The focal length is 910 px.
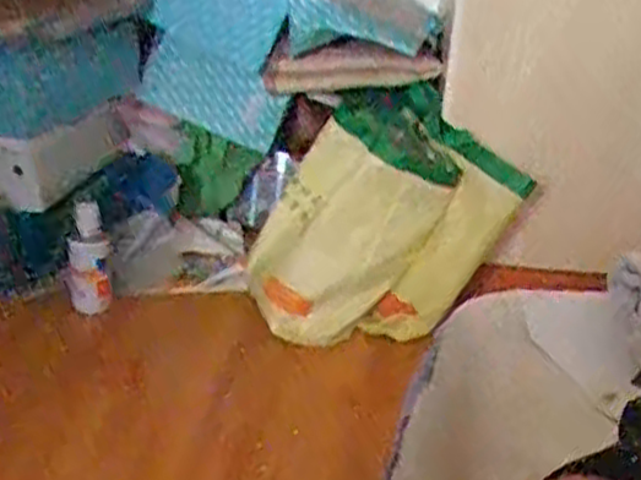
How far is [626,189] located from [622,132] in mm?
88

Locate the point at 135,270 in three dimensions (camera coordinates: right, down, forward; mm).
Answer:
(-289, 47, 1436)

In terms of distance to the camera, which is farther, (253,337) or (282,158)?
(282,158)

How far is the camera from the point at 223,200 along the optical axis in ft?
5.084

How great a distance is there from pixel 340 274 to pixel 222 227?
35.7cm

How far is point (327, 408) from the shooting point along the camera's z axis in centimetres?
142.6

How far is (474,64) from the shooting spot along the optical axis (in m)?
1.348

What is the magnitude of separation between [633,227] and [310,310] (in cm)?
52.7

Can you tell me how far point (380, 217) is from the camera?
129.3 cm

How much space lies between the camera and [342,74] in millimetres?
1392

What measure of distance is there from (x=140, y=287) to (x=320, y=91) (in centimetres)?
42.3

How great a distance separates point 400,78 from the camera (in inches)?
56.70

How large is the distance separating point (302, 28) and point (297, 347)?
1.511 ft

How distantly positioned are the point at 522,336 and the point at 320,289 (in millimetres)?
535

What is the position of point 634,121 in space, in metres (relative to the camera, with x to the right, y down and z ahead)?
(0.476, -0.180, 1.376)

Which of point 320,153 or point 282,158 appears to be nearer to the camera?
point 320,153

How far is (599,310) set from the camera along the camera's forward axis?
2.591 ft

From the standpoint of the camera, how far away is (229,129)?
142.7 cm

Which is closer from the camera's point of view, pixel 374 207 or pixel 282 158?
pixel 374 207

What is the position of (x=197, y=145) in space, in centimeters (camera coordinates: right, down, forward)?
(-18.9, -14.7, 142.0)

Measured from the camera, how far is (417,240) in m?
1.301
